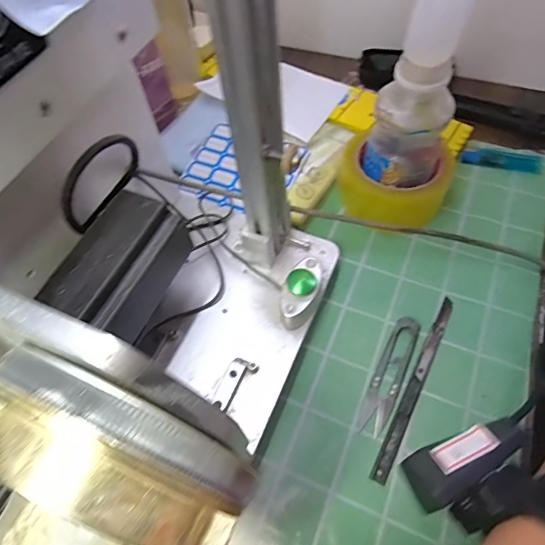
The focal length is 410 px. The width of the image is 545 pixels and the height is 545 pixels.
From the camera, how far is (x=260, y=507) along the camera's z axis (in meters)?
0.298

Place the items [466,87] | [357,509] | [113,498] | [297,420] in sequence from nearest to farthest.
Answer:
[113,498], [357,509], [297,420], [466,87]

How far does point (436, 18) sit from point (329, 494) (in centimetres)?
33.9

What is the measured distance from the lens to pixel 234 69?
0.220 meters

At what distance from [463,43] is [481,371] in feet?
1.324

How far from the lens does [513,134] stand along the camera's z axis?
0.466 m

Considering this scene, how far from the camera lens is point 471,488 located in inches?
8.84

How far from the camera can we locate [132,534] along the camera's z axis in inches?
5.39

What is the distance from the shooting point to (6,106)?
192 mm

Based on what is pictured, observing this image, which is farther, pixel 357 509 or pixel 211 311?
pixel 211 311

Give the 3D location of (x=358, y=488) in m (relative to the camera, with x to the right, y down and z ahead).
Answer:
(0.063, 0.157, 0.300)

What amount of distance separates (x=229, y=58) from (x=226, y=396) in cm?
22.6

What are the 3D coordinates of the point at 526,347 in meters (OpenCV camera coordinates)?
(0.212, 0.063, 0.346)

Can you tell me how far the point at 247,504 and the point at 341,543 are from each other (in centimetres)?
6.9

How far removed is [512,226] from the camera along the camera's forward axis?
40.4 cm

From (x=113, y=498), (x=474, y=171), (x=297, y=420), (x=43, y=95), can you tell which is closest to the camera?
(x=113, y=498)

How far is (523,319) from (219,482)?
313mm

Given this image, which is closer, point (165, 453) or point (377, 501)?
point (165, 453)

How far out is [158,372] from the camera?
0.149m

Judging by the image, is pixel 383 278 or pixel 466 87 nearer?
pixel 383 278

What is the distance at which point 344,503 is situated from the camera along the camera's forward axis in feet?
0.972

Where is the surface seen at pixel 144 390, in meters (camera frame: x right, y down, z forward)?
(-0.045, 0.041, 0.145)

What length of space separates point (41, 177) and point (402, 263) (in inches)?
11.96
